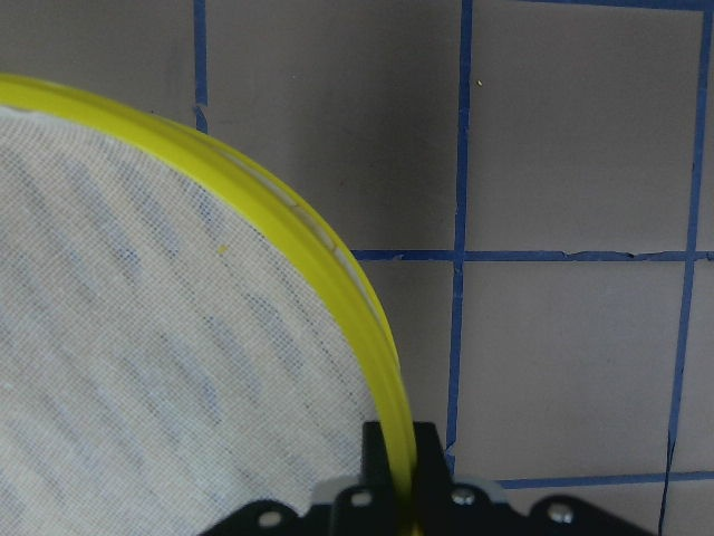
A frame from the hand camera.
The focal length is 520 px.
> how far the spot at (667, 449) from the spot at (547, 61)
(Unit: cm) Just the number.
41.8
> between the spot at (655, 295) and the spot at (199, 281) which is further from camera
spot at (655, 295)
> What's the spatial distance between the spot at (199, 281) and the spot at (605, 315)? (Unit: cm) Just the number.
47.2
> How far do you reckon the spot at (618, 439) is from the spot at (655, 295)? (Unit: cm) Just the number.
15.5
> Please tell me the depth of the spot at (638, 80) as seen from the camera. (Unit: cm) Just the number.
48.5
